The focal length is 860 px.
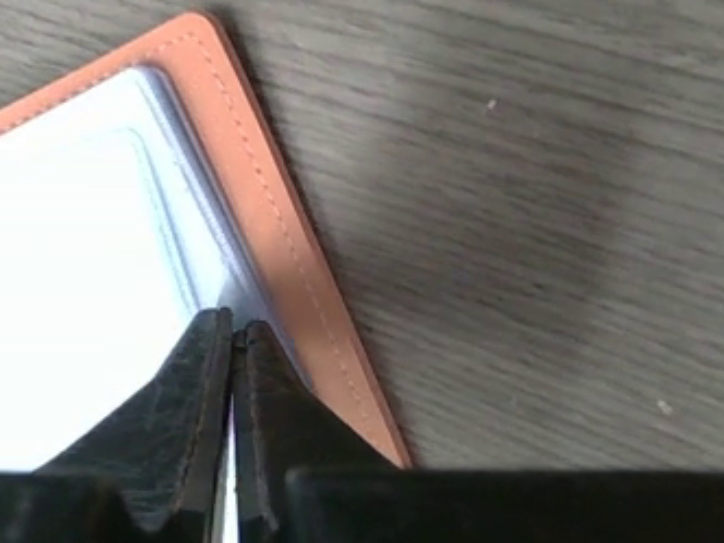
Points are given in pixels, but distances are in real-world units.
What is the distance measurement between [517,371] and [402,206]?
33 millimetres

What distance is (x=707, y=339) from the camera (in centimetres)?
13.2

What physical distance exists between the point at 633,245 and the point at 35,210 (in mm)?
102

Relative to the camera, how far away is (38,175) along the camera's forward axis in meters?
0.15

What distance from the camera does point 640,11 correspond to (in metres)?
0.12

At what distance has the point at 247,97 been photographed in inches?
5.56

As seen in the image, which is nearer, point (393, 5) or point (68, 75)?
point (393, 5)

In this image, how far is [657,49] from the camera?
12.2 cm

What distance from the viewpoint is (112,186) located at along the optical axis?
145 millimetres

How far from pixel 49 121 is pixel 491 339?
3.40 inches

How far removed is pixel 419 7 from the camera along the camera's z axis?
0.13 metres

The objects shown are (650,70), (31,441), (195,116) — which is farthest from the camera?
(31,441)

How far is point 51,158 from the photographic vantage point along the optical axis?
5.84 inches

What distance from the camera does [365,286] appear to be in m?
0.15

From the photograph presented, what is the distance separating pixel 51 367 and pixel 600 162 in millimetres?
107

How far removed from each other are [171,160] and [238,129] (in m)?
0.01

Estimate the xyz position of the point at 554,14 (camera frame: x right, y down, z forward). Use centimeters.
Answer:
(2.7, -3.7, 12.5)

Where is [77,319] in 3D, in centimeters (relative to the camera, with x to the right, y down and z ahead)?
(-5.4, 0.9, 15.6)

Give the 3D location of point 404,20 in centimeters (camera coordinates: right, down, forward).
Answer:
(0.6, -3.9, 13.2)

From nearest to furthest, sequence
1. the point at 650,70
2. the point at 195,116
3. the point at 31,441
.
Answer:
1. the point at 650,70
2. the point at 195,116
3. the point at 31,441

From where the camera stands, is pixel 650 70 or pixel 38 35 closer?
pixel 650 70

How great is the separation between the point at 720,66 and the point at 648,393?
0.162 ft

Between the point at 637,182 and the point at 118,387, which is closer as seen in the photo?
the point at 637,182
